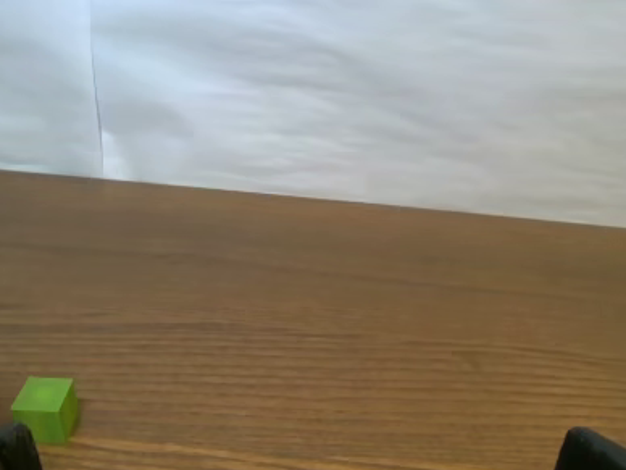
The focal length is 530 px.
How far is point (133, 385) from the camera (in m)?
0.35
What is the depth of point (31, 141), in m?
0.61
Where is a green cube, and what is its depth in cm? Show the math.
Position in the image: (44, 409)
Endpoints: (43, 442), (46, 377)
Size in pixels = sqrt((46 - 43)^2 + (442 - 377)^2) = 65 px
Physical size: about 3.7 cm
Distance from the camera = focal length * physical size / size in pixels = 530 * 3.7 / 65 = 30.2 cm
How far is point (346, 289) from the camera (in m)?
0.48
